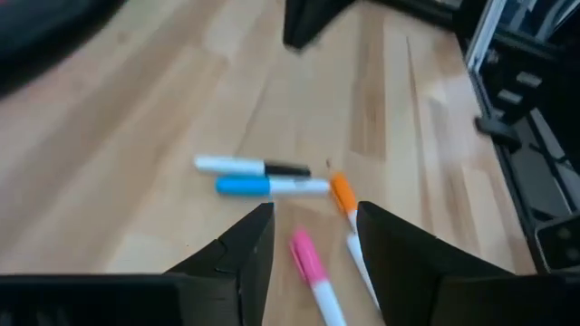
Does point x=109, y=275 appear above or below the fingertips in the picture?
below
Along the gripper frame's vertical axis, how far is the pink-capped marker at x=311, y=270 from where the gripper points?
down 7.2 centimetres
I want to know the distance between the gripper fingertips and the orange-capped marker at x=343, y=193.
12.7 centimetres
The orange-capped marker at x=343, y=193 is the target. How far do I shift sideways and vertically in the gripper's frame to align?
right 3.0 centimetres, down 4.5 centimetres
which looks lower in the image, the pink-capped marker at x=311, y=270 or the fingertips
the pink-capped marker at x=311, y=270
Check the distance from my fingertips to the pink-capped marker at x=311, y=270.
9.2 centimetres
